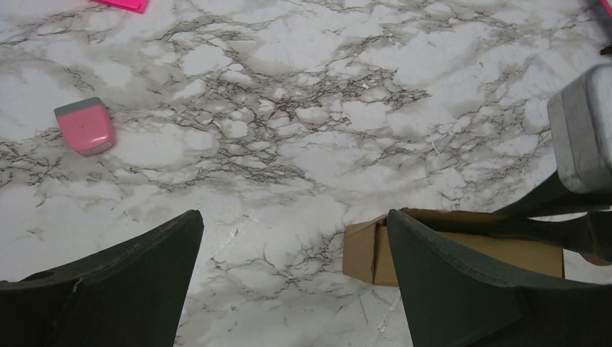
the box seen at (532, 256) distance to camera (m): 0.275
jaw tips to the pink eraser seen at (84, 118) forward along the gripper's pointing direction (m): 0.167
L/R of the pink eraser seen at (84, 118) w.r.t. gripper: left
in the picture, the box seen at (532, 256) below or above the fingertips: below
